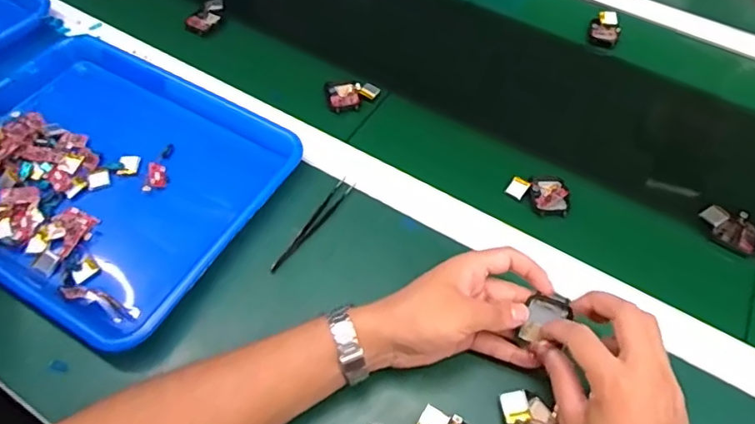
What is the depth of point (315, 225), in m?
0.520
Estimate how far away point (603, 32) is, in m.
0.709
